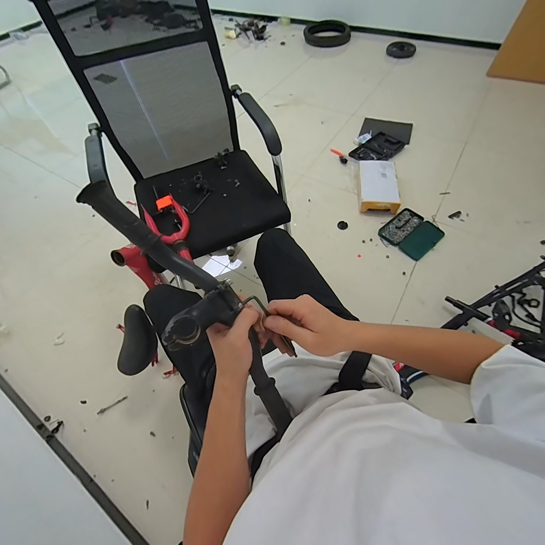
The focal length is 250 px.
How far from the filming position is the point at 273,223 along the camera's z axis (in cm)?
84.2

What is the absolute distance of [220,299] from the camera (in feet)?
0.986

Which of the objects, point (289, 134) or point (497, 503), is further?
point (289, 134)

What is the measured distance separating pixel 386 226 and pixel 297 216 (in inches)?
18.79

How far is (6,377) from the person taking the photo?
1047mm

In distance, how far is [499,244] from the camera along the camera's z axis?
1.274 m

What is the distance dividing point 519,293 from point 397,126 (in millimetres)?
1277

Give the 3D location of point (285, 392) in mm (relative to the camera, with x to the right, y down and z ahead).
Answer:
(20, 183, 385)

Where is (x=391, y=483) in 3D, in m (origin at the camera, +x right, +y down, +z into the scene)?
(0.104, 0.184, 0.220)

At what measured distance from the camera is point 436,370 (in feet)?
1.166

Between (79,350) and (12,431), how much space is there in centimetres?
33.5

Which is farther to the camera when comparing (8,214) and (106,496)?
(8,214)

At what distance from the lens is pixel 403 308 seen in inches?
43.26

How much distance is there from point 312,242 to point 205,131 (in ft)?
5.973

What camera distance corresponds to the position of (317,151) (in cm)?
175.6

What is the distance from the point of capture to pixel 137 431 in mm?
927

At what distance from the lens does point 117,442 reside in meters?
0.913

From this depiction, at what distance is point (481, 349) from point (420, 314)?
0.823m

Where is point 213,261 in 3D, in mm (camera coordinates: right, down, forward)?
(-303, -57, 1282)

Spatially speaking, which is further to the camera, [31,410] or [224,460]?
[31,410]

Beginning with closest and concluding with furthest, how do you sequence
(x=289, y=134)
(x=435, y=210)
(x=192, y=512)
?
(x=192, y=512) < (x=435, y=210) < (x=289, y=134)

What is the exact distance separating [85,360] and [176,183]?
2.751 ft

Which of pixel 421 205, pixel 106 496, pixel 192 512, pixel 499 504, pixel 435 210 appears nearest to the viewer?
pixel 499 504
